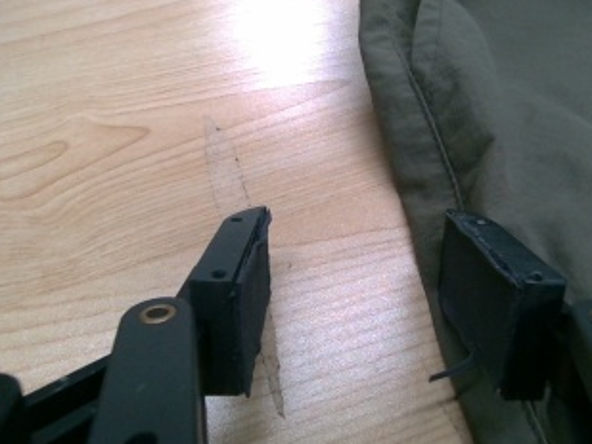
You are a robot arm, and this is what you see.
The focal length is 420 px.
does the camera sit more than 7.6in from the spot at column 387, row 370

Nope.

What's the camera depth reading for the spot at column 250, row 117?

5.7in, roughly.

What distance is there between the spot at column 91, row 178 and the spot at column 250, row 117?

About 2.1in apart.

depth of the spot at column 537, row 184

Roughly 4.3in.

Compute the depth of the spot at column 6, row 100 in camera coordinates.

About 5.9in from the camera.

